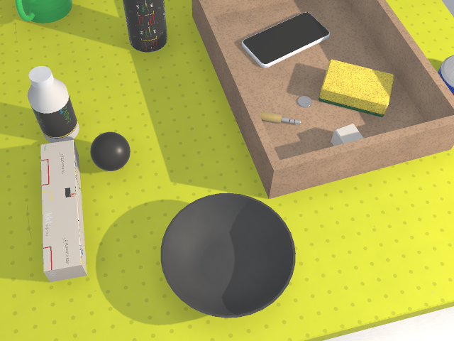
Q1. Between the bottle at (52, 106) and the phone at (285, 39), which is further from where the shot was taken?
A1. the phone

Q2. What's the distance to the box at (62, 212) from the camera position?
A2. 714 mm

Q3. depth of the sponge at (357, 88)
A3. 849 mm

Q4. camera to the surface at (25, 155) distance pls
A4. 806 mm

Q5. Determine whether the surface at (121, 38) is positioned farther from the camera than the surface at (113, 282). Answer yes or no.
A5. yes

